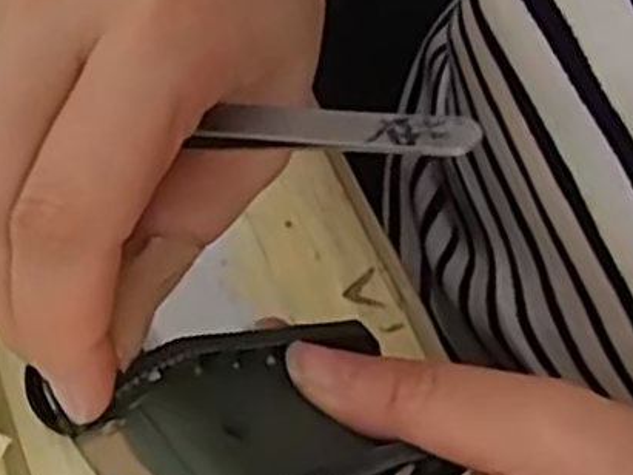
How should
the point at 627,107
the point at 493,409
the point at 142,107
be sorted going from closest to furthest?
1. the point at 142,107
2. the point at 493,409
3. the point at 627,107

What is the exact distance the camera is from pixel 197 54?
16.4 centimetres

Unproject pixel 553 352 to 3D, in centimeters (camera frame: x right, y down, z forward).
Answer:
(7.5, 3.6, 31.3)

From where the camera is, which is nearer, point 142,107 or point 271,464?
point 142,107

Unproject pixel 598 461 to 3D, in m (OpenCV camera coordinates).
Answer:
(0.057, 0.046, 0.201)

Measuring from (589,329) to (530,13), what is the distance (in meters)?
0.094

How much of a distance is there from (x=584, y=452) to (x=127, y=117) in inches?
4.57

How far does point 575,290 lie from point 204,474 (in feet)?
0.477

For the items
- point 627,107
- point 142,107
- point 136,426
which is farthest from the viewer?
point 627,107

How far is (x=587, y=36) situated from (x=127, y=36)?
0.126 m

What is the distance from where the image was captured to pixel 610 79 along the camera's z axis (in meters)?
0.238

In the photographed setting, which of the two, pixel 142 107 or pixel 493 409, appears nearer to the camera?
pixel 142 107

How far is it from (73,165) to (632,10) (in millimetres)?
141

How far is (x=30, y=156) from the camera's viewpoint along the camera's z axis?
163 mm

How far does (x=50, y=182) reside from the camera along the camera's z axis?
0.521 feet

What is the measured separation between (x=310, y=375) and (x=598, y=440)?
0.061m

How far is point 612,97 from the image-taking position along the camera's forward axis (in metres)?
0.238

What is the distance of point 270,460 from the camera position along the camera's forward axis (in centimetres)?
18.8

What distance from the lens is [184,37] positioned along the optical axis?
16.2 cm

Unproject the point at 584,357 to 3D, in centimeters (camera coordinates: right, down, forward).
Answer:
(7.9, 3.5, 29.3)

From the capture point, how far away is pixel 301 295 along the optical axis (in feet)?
0.989

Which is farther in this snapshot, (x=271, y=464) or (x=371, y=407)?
(x=371, y=407)

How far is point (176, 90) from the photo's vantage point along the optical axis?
163 millimetres
